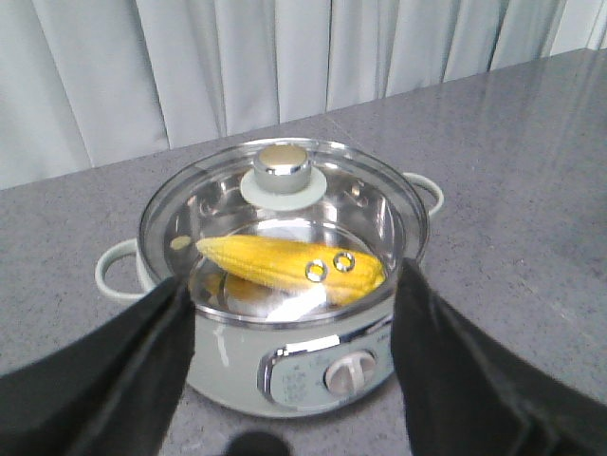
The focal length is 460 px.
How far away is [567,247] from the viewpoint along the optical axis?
55.0cm

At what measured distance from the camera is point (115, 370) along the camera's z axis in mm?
75

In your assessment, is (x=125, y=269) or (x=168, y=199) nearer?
(x=168, y=199)

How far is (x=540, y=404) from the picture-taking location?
6.9cm

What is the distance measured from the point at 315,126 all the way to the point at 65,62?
380 millimetres

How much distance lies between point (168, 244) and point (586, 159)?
0.629 meters

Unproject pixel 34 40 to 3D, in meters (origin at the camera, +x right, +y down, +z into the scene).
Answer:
(-0.322, -0.199, 0.560)

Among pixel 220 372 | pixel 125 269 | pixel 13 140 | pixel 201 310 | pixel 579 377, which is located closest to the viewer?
pixel 201 310

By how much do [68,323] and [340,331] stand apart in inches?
12.22

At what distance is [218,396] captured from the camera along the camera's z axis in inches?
14.14

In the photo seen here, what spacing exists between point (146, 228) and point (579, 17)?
1038 mm

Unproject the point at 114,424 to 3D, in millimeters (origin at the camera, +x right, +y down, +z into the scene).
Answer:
(-30, 34, 74)

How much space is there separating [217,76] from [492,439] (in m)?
0.694

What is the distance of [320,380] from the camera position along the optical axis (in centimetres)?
32.2

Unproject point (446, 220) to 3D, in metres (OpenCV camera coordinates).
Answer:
(0.180, 0.018, 0.592)

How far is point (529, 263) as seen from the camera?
0.530m

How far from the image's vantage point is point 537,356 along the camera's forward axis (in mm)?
436

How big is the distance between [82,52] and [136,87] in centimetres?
8.0

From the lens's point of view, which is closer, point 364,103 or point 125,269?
point 125,269

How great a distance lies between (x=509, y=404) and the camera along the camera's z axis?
0.070 meters

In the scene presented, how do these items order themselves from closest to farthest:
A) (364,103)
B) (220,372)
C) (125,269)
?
(220,372), (125,269), (364,103)

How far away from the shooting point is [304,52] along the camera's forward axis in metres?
0.745

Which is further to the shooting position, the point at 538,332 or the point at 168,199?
the point at 538,332
